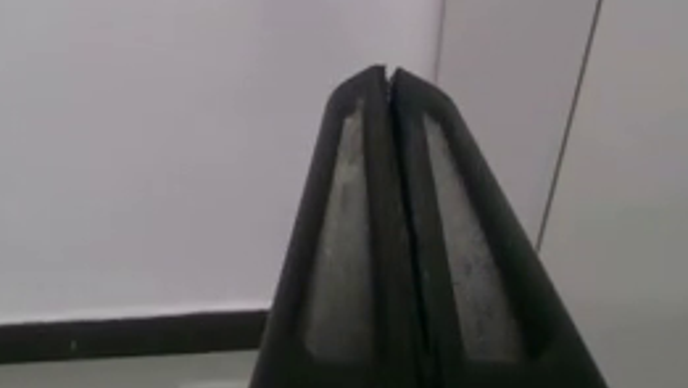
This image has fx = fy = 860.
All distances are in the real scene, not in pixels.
Q1. What distance is there between point column 80, row 104 and point column 499, row 77? A rough figure will do.
A1. It's about 33 cm.

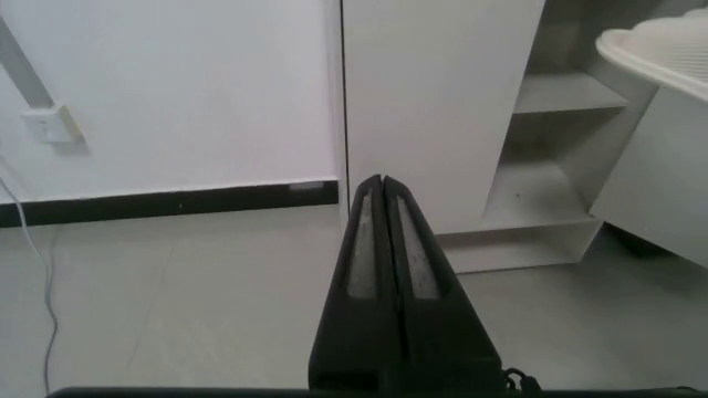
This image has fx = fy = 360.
Q2. What distance is there between point column 365, row 72 and point column 21, row 163? A rough figure will do.
A2. It's about 68 cm.

